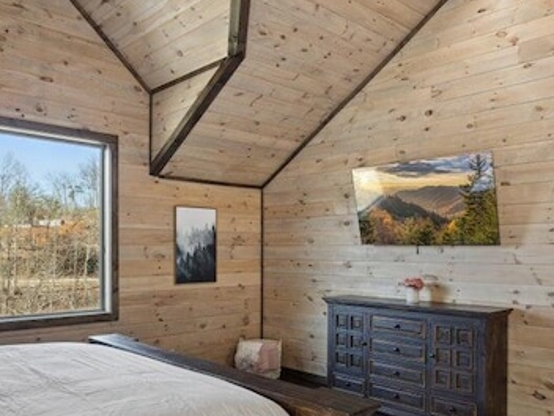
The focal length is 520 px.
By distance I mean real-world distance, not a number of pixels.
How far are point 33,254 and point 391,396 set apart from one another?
3.28 meters

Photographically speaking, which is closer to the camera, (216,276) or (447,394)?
(447,394)

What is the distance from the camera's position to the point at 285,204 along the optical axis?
5.89 meters

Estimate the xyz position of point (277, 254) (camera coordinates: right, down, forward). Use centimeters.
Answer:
(0, 54, 592)

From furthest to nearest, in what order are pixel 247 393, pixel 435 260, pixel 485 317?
pixel 435 260 > pixel 485 317 > pixel 247 393

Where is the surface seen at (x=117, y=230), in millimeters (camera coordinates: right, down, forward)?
(-1489, 218, 4737)

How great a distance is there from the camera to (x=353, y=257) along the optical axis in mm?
5230

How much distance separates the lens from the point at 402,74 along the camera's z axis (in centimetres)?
497

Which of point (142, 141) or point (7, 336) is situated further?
point (142, 141)

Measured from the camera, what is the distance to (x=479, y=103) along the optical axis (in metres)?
4.44

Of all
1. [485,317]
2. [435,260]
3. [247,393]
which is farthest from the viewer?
[435,260]

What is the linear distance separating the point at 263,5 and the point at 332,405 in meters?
3.09

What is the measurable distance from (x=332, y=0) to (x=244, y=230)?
8.65 feet

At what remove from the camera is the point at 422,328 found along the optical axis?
4169 millimetres

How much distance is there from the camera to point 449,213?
4.47 m

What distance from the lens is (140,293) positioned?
4.88m

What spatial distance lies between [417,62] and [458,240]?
5.43ft

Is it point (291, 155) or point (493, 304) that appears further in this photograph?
point (291, 155)

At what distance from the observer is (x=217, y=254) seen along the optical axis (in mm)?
5576

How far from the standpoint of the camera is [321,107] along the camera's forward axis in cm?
531

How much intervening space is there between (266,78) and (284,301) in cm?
251

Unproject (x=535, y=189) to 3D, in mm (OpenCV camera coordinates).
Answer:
(1971, -124, 4082)

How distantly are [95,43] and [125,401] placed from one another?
12.4 ft
